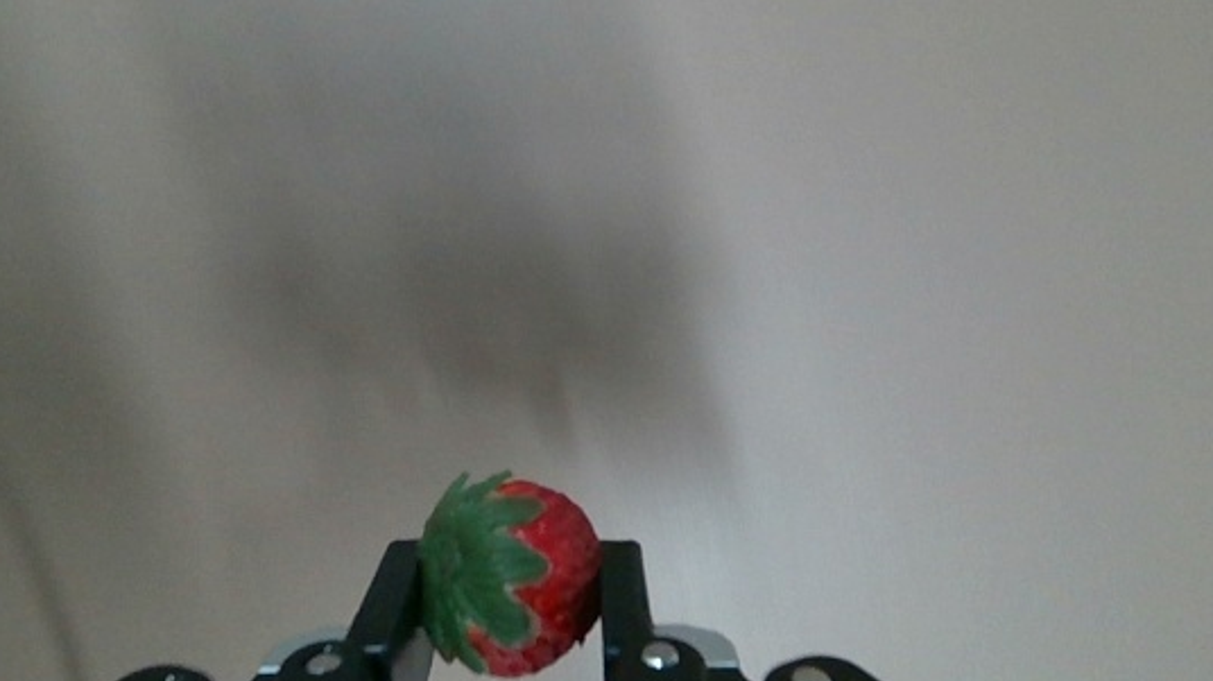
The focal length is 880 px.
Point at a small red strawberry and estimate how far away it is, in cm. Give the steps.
Pixel: (505, 548)
Edges: (509, 478), (509, 675)
Span in the image = 675 - 478 = 197 px
Real span ≈ 3.1 cm
Depth = focal length · real span / span in the image = 880 · 3.1 / 197 = 13.8 cm
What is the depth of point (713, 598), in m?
0.219
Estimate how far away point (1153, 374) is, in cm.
22.0
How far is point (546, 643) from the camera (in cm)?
13.4
